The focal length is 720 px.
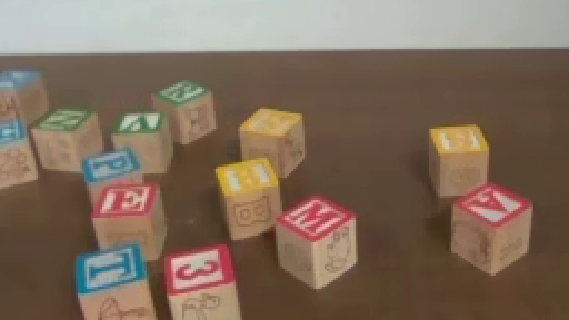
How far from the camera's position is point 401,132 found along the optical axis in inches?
19.50

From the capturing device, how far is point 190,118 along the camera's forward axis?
0.500 m

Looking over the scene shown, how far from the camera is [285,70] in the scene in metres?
0.598

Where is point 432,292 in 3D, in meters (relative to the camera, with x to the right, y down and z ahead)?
(0.074, 0.066, 0.356)

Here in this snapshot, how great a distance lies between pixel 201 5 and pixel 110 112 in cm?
13.0

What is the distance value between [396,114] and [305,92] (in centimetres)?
7.9

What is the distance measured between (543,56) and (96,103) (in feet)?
1.189

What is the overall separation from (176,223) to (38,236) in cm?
7.7

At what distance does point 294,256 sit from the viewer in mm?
369

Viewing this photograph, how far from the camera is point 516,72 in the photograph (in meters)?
0.562

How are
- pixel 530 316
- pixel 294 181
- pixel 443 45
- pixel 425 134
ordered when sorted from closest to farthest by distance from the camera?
1. pixel 530 316
2. pixel 294 181
3. pixel 425 134
4. pixel 443 45

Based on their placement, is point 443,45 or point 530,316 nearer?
point 530,316

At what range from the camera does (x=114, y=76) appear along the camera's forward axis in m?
0.608

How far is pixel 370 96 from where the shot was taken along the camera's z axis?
0.546 meters

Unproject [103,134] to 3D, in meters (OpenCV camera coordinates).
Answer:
(-0.126, -0.019, 0.525)

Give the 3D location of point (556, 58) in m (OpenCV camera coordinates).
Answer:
(0.227, -0.084, 0.577)

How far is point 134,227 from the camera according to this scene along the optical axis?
0.386 m

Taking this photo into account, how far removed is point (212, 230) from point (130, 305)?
8.6 cm

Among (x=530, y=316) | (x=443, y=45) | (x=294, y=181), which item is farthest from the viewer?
(x=443, y=45)

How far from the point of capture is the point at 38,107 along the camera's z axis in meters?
0.544

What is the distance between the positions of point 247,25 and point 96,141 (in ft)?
0.644

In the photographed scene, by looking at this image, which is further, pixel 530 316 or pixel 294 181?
pixel 294 181
